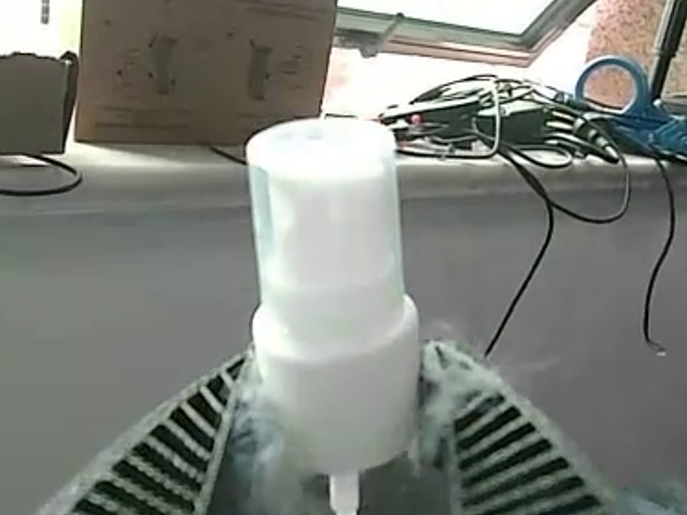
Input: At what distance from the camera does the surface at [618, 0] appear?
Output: The z-distance from the camera to the surface at [618, 0] is 1.35m.
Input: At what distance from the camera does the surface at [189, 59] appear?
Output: The z-distance from the camera to the surface at [189, 59] is 0.53m.
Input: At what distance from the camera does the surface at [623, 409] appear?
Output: The z-distance from the camera to the surface at [623, 409] is 0.97m.
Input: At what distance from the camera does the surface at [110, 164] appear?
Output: The z-distance from the camera to the surface at [110, 164] is 0.46m.
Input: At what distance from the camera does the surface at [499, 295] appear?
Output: The z-distance from the camera to the surface at [499, 295] is 0.76m.
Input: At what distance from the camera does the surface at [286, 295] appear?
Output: The z-distance from the camera to the surface at [286, 295] is 0.11m.
